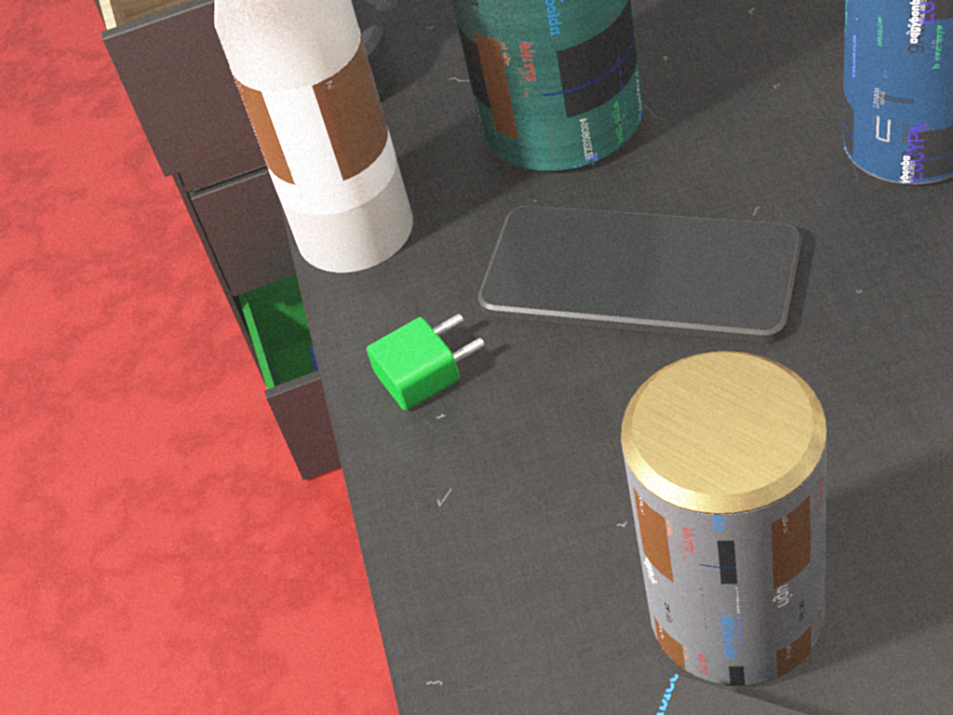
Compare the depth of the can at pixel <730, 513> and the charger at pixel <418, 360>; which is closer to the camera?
The can
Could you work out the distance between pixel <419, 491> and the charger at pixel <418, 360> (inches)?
Approximately 2.3 in
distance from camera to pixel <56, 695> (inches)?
Approximately 60.9 in
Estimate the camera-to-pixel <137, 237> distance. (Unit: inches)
Approximately 78.4 in
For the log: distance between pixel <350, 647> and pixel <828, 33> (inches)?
Approximately 36.8 in
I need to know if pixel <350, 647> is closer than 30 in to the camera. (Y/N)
N
